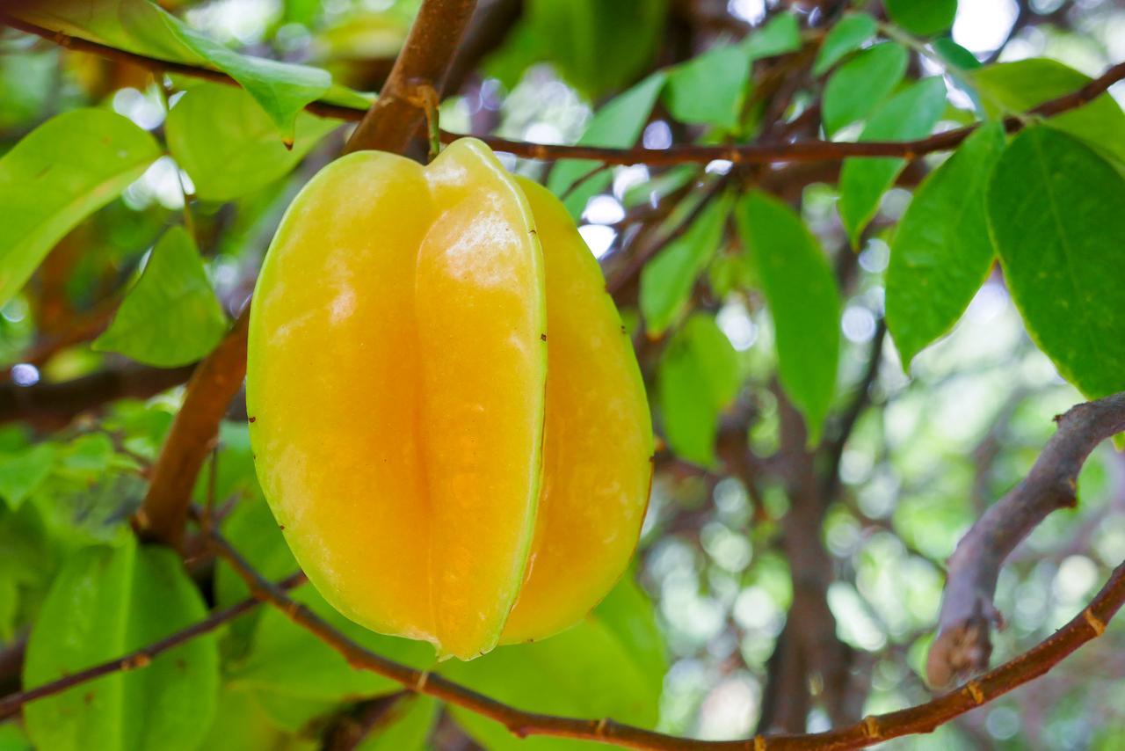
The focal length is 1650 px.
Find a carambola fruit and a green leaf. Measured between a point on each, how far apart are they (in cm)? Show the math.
Carambola fruit: pixel (445, 400), depth ≈ 31.1 cm
Green leaf: pixel (795, 302), depth ≈ 49.3 cm
Gap across the image ≈ 9.6 cm
Depth gap = 49.3 − 31.1 = 18.2 cm
Total distance = √(gap across the image² + depth gap²) = √(9.6² + 18.2²) = 20.6 cm
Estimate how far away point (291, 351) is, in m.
0.31
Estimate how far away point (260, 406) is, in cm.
31.0
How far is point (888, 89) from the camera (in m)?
0.44
